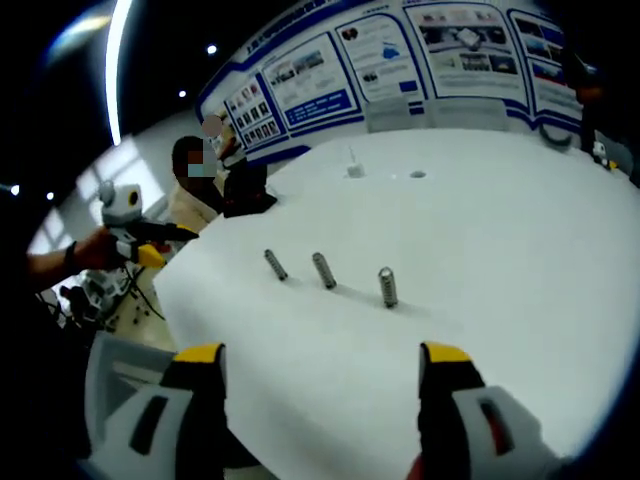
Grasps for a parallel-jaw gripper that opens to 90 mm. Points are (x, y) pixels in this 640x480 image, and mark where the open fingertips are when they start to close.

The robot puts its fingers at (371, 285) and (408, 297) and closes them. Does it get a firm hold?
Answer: Yes

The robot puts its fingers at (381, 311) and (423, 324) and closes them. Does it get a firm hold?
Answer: No

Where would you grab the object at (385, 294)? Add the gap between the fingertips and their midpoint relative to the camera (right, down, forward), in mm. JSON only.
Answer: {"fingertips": [[377, 308], [399, 274]], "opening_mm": 49, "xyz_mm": [71, 46, 216]}

